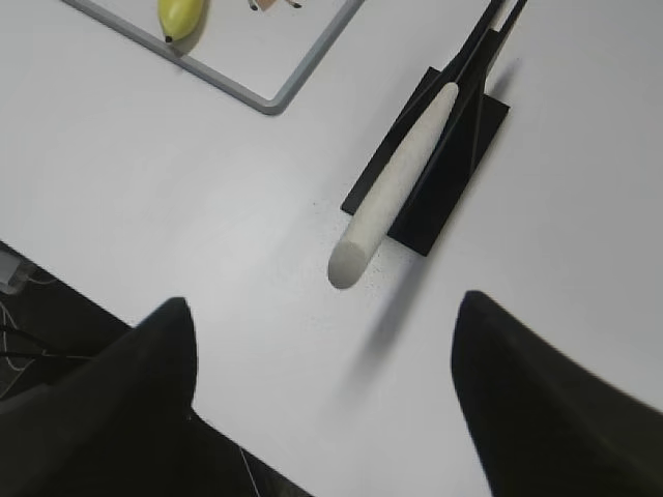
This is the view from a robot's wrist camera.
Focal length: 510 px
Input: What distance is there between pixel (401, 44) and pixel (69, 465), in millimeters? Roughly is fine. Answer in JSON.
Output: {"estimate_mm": 451}
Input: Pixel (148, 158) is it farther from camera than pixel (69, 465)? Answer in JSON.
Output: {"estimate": true}
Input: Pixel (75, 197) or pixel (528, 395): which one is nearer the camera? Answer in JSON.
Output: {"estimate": "pixel (528, 395)"}
